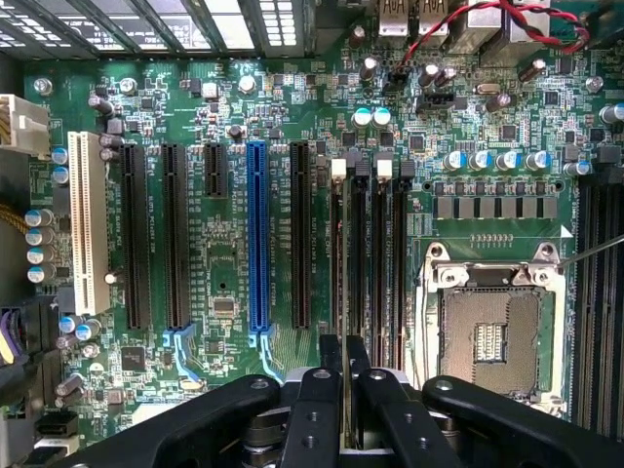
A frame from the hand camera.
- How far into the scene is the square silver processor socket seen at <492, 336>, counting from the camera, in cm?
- 19.5cm
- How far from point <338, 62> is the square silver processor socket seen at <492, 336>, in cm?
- 15.8cm
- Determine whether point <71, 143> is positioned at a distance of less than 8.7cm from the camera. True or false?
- false
